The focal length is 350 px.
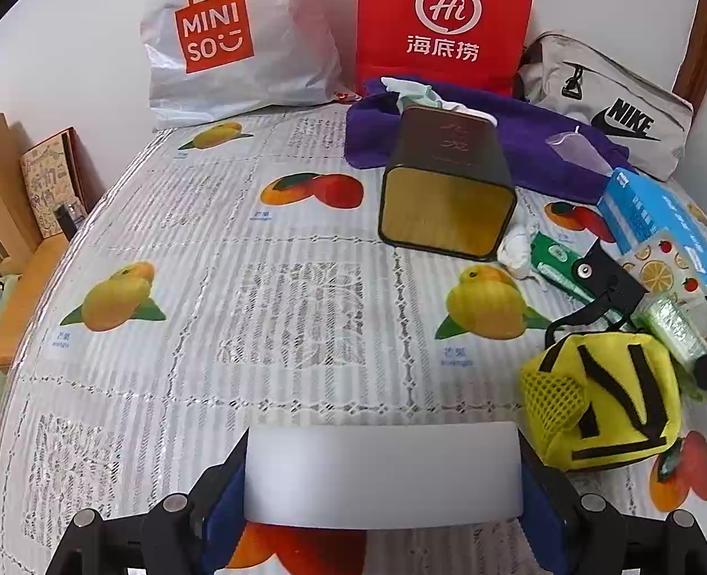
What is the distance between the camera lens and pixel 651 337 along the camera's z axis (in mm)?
137

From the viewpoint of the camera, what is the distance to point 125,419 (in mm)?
145

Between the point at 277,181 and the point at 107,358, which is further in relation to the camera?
the point at 277,181

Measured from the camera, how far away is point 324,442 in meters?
0.093

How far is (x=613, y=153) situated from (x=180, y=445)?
55.7cm

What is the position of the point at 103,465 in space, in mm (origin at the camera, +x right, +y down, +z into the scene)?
(-132, 83, 127)

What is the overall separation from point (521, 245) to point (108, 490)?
280mm

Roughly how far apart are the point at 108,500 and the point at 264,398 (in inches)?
4.04

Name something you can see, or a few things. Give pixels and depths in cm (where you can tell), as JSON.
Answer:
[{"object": "glossy lace-patterned plastic cover", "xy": [276, 310]}, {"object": "yellow pouch", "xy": [604, 400], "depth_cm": 12.2}]

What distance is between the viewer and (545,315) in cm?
19.7

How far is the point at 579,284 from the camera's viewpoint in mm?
211

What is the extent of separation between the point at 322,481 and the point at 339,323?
0.352ft

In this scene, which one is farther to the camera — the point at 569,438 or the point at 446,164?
the point at 446,164

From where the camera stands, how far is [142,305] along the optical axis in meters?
0.195

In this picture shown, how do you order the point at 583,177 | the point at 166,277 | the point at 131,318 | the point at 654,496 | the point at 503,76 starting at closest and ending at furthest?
the point at 654,496
the point at 131,318
the point at 166,277
the point at 583,177
the point at 503,76

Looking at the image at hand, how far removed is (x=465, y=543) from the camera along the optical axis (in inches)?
4.41

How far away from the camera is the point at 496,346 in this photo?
0.179 m

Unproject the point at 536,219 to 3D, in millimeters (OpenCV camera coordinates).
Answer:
(155, -63, 267)
